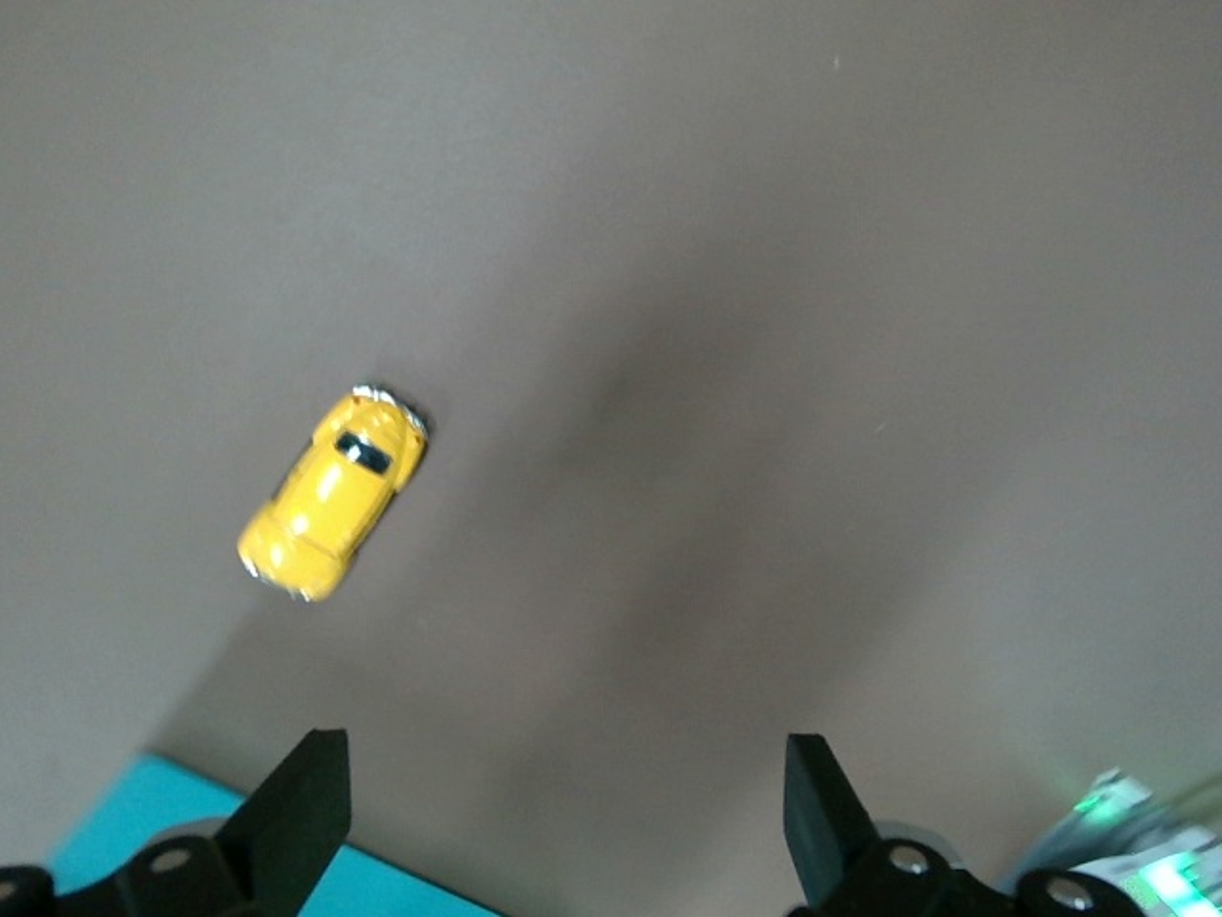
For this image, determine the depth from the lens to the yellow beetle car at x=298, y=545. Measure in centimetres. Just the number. 34.2
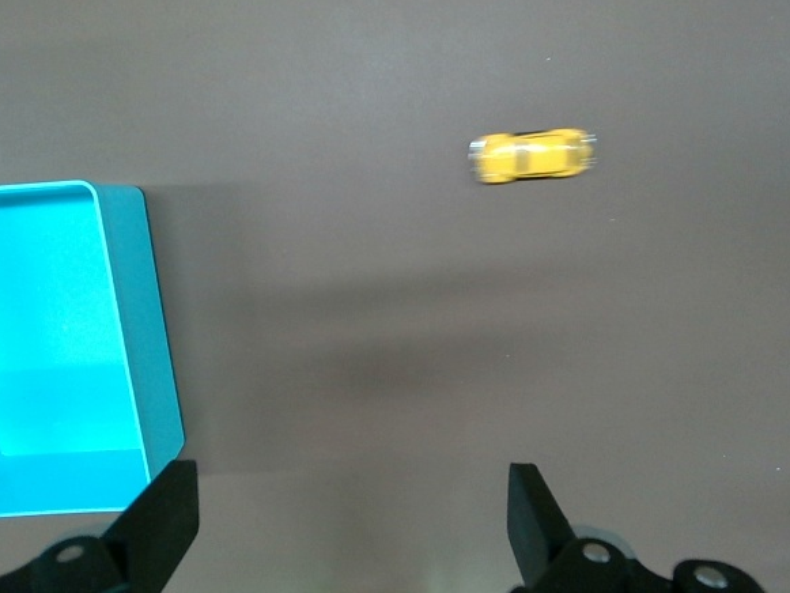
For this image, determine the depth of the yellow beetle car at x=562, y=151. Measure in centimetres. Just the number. 52.2
